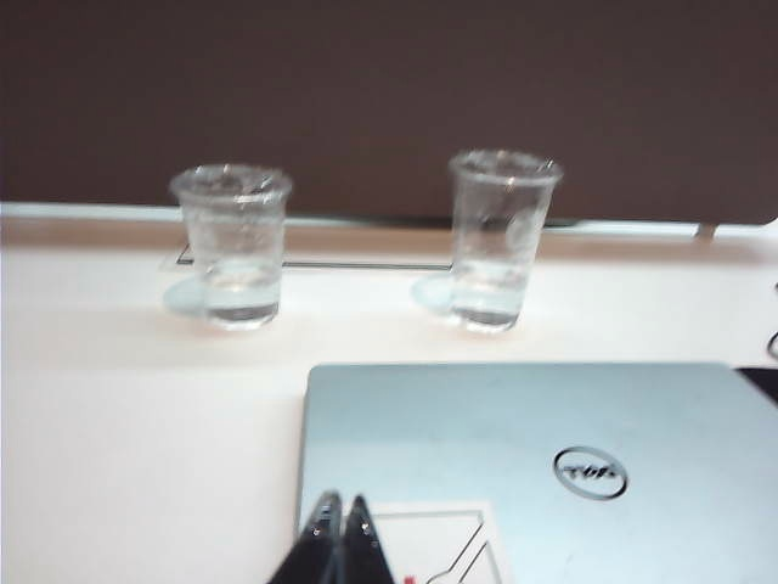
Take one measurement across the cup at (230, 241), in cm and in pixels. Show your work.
Physical size ≈ 14.2 cm
Edge pixels: (230, 164), (230, 329)
Size in pixels = 329 - 164 = 165 px
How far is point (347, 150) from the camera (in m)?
0.68
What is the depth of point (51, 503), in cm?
30.0
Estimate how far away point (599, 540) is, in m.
0.27
